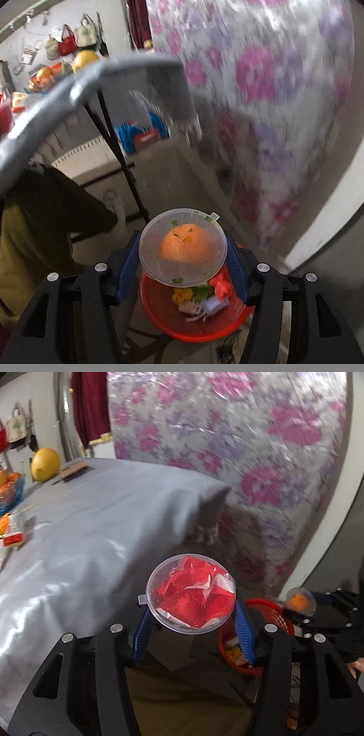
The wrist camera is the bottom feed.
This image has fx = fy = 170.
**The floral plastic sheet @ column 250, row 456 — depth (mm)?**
About 312 mm.

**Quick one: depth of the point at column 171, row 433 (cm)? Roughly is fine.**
About 42 cm.

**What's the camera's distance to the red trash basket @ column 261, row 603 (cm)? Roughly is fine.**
About 42 cm.

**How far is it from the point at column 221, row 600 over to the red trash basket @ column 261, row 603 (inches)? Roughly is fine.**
About 15 in.

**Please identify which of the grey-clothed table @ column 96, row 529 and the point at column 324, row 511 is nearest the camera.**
The grey-clothed table @ column 96, row 529.

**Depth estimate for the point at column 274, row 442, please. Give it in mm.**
About 252 mm.

